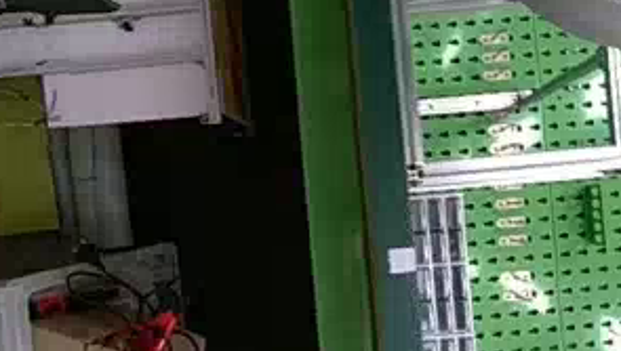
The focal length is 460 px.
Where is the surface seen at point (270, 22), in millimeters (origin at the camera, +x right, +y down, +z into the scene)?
(-109, -432, 1319)

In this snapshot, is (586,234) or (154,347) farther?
(586,234)

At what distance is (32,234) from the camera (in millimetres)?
1159

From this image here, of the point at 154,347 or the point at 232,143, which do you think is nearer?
the point at 154,347

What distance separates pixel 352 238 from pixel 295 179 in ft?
2.682

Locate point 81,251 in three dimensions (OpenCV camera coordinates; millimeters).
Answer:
(-400, 134, 824)

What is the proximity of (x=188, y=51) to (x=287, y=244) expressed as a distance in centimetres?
59.3

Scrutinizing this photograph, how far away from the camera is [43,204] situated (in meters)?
1.163

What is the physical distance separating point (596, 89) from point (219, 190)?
1076 mm

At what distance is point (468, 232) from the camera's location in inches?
46.70

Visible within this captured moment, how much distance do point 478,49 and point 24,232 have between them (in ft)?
4.078

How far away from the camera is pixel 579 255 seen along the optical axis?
1159 mm

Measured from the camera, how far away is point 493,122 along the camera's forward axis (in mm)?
1202

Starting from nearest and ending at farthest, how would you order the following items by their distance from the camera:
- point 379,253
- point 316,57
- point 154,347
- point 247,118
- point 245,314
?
point 379,253
point 316,57
point 154,347
point 247,118
point 245,314

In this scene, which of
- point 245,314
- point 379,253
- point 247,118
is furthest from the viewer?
point 245,314

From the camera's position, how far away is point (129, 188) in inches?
52.07

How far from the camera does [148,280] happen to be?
0.960 meters

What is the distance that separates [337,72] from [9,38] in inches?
30.16

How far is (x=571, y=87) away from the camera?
119.5 cm

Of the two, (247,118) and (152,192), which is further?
(152,192)

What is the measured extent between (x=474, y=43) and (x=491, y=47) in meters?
0.047

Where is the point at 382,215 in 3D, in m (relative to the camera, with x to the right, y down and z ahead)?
(0.056, 0.031, 0.347)

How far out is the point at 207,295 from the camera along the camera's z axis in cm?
128.9
